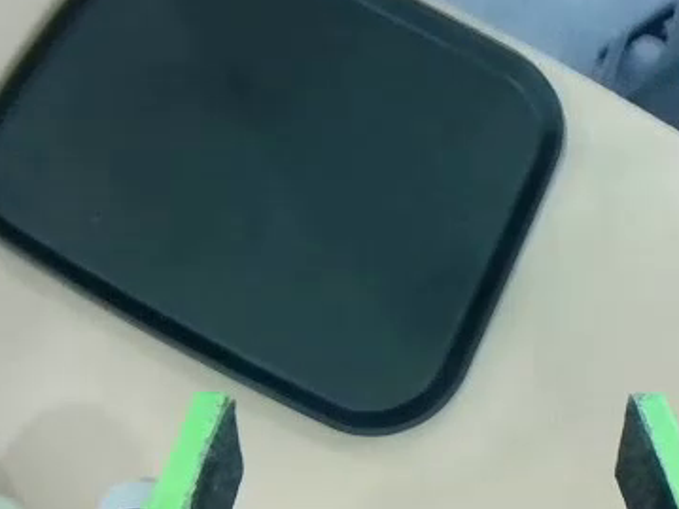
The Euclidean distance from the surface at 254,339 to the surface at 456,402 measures 12.7 cm.
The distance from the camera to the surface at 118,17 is 43.1 cm.
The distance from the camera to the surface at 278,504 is 38.8 cm.
